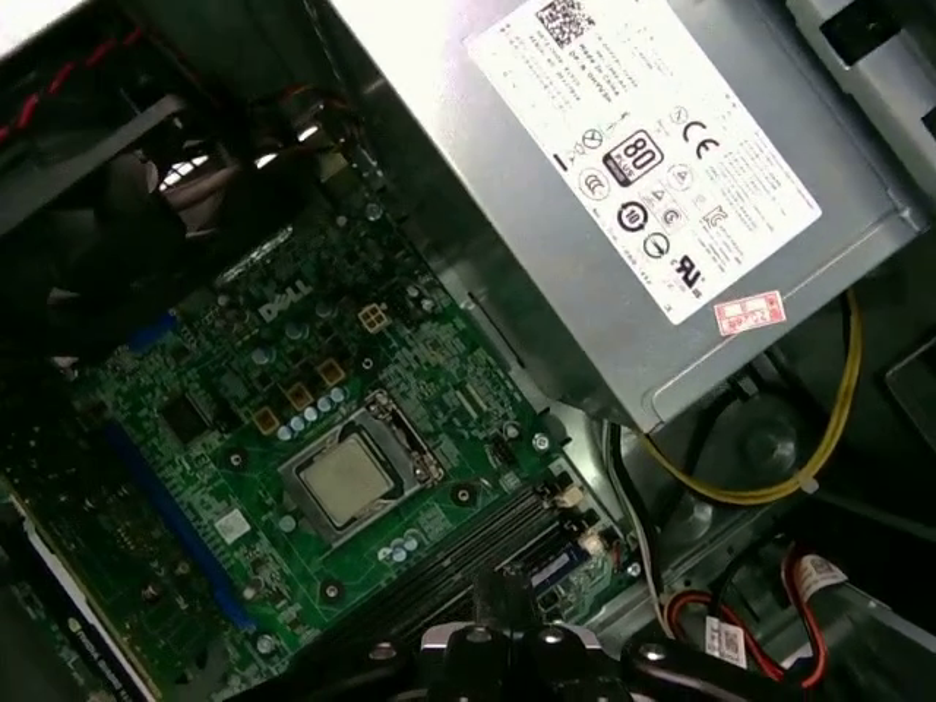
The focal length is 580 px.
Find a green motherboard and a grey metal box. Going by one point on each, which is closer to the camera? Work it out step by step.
Green motherboard: pixel (316, 423), depth: about 26.5 cm
Grey metal box: pixel (495, 208), depth: about 12.7 cm
Comparison: 12.7 < 26.5
Closer: grey metal box
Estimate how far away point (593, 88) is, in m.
0.128
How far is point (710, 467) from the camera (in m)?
0.278
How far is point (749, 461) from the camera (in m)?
0.278
